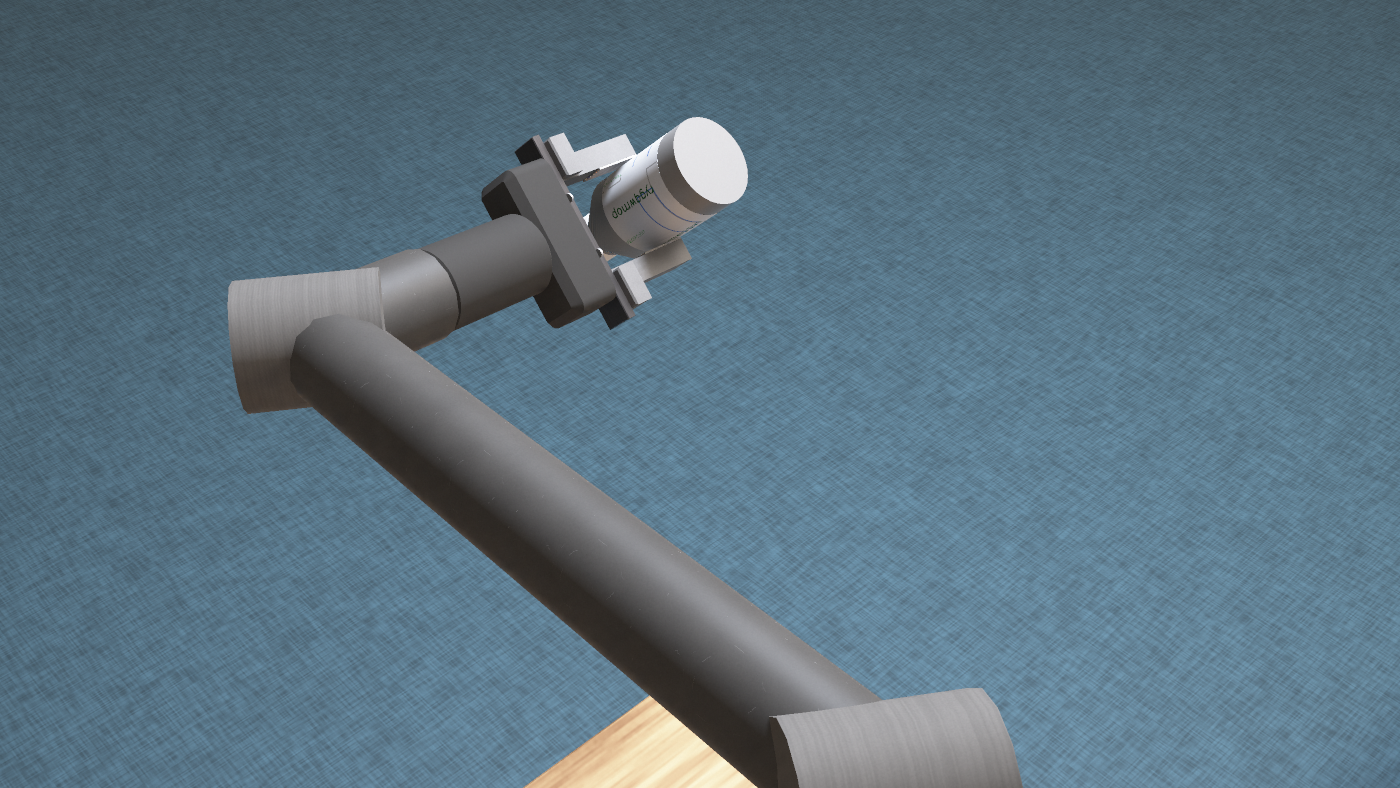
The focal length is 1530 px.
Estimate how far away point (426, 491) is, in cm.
62.3
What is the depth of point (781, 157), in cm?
273.4
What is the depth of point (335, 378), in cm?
66.8
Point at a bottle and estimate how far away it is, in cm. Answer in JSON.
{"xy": [667, 189], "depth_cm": 84.1}
